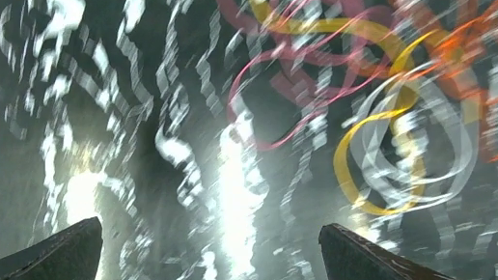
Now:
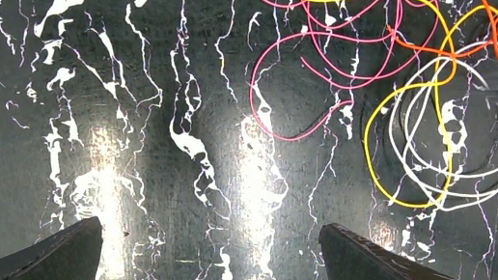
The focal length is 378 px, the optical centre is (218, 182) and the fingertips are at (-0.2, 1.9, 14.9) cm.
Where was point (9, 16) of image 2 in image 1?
[10, 37]
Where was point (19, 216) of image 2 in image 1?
[14, 218]
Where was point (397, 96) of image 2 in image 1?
[362, 108]
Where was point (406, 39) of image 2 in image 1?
[368, 59]
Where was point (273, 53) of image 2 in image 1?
[248, 73]
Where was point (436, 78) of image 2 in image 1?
[398, 92]
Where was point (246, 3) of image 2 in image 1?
[223, 30]
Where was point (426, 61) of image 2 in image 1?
[387, 77]
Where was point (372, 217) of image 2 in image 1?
[343, 218]
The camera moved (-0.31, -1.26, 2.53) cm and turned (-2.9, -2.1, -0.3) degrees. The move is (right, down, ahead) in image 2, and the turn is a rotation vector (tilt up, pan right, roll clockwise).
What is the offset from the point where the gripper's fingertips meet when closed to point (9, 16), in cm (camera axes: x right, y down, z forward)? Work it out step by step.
In image 1: (10, 37)
Lens distortion: small
Corrected for the turn = (10, 37) rotated by (2.9, 2.1, 0.3) degrees = (24, 17)
Shift in x = 24 - 9 = 15 px
Pixels from centre = 24 - 218 = -194 px
Depth = (focal length * move right - pixels from centre * move ahead) / shift = (378 * (-0.31) - (-194) * 2.53) / 15 = (-117.18 - (-490.82)) / 15 = 373.64 / 15 = 24.9 cm
Right of the camera ~ -14.0 cm
Down from the camera ~ -11.1 cm
From the fingertips = (right, down, depth) - fingertips = (-14.0, -11.1, 24.9) - (-0.2, 1.9, 14.9) = (-13.8, -13.0, 10.0) cm
Between the fingers? no
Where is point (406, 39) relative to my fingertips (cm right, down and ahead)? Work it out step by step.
In image 1: (368, 59)
Lens distortion: small, but there's too little parallax to triangulate reliably
Depth by eye ~ 29.1 cm
Right of the camera ~ 14.7 cm
Down from the camera ~ -11.2 cm
From the fingertips = (right, down, depth) - fingertips = (14.7, -11.2, 29.1) - (-0.2, 1.9, 14.9) = (14.9, -13.1, 14.2) cm
Between the fingers? no
